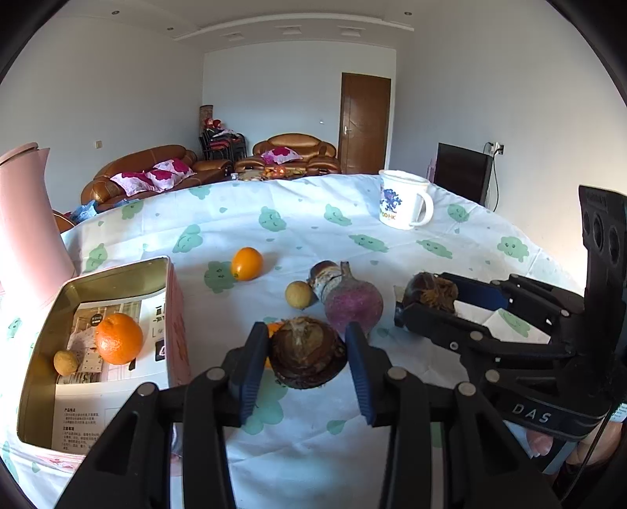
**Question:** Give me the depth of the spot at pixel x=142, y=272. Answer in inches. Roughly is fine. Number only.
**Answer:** 8

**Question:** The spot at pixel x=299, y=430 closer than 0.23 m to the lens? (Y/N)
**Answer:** Y.

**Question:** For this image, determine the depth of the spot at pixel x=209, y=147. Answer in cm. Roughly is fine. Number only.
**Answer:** 346

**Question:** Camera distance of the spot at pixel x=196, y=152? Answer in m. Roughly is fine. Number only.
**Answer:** 3.66

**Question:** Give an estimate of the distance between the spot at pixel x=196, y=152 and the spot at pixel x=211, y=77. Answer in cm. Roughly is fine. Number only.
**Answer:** 159

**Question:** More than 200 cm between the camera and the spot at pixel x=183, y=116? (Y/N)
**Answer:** Y.

